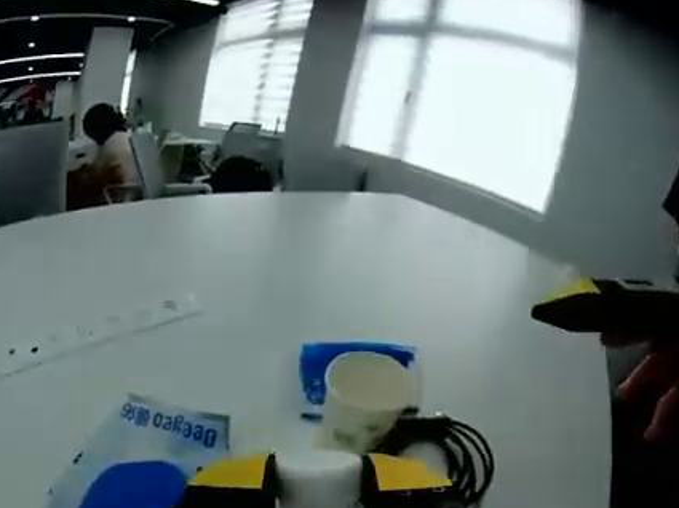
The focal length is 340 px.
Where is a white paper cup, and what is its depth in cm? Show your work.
Position in the image: (369, 387)
Edge pixels: (326, 397), (405, 408)
Span in the image = √((405 − 326)² + (408 − 397)²) = 80 px
Actual span ≈ 6.0 cm
Distance = focal length × actual span / span in the image = 340 × 6.0 / 80 = 25.5 cm
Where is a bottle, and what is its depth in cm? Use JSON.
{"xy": [315, 497], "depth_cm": 9.1}
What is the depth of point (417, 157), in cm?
226.9
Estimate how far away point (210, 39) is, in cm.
346.2
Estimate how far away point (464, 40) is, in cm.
176.9
